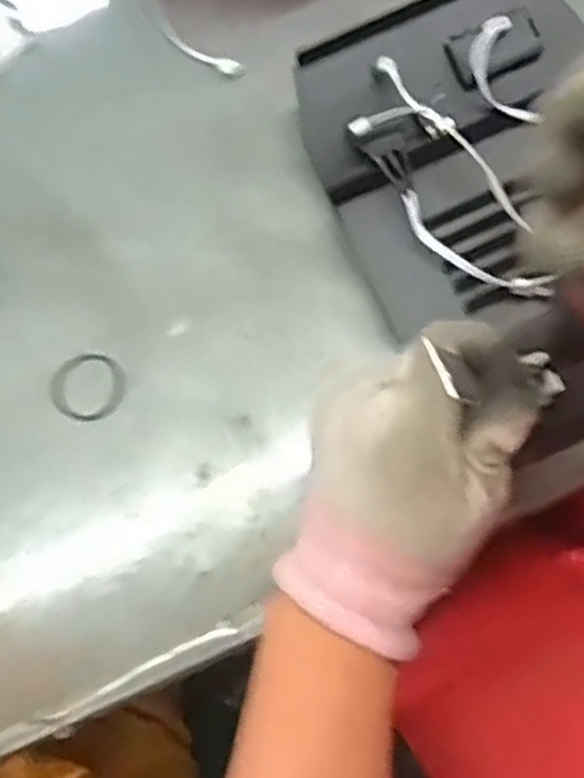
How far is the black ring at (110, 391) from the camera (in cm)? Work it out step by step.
Opposite edges: (49, 388), (126, 388)
True size ≈ 3.5 cm
Size in pixels = 126 − 49 = 77 px
Focal length ≈ 870 px
Depth = focal length × true size / size in pixels = 870 × 3.5 / 77 = 39.5 cm
